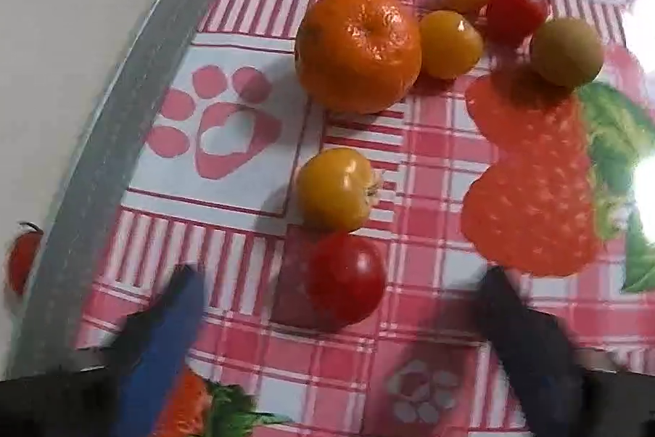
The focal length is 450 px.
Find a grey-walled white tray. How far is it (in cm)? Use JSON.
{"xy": [3, 93], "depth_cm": 15.4}
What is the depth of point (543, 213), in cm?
13.1
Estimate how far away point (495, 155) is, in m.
0.140
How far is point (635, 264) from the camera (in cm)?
12.1
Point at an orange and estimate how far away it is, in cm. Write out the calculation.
Position in the image: (357, 43)
Edges: (295, 51), (420, 51)
Apparent size = 420 − 295 = 125 px
Real size ≈ 3.7 cm
Depth = focal length × real size ÷ apparent size = 450 × 3.7 ÷ 125 = 13.3 cm
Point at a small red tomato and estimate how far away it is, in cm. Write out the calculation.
Position in the image: (345, 270)
Edges: (308, 277), (385, 283)
Apparent size = √((385 − 308)² + (283 − 277)²) = 77 px
Real size ≈ 2.0 cm
Depth = focal length × real size ÷ apparent size = 450 × 2.0 ÷ 77 = 11.7 cm
